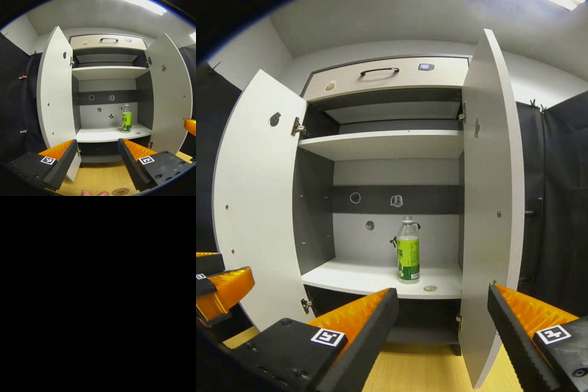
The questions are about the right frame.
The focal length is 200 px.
sensor-to-green label at (408,250) distance (cm): 51
depth diff point (553,252) - point (421,272) (cm): 20
depth separation point (452,294) to point (355,165) (cm): 36
point (519,109) depth (from camera) (cm): 100
point (511,93) depth (cm): 17
measured distance point (553,252) to the green label at (408,250) (cm): 95
point (503,179) distance from viewpoint (cm): 19
